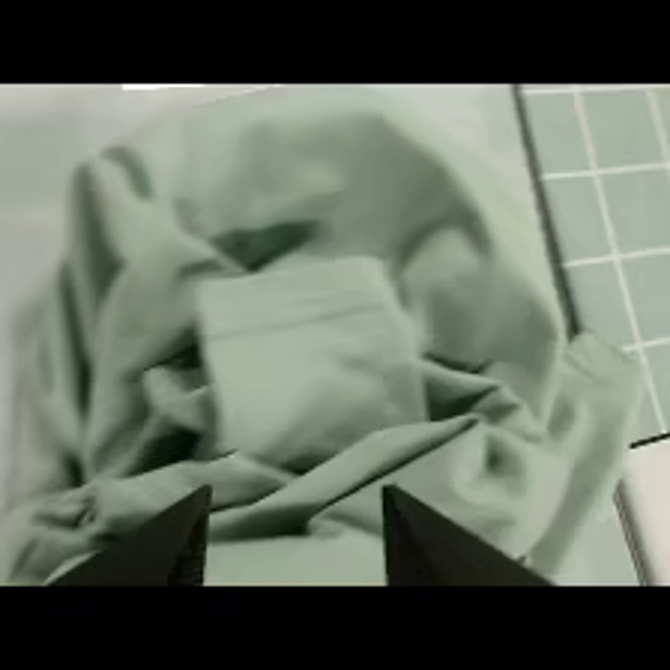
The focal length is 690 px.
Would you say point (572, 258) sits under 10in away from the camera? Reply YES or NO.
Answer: NO
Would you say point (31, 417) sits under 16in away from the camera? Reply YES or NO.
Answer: YES
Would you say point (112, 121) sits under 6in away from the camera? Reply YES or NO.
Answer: NO
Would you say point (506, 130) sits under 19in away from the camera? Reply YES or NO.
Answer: YES
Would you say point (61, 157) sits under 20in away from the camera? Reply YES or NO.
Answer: YES
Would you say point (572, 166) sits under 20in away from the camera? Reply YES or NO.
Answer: YES
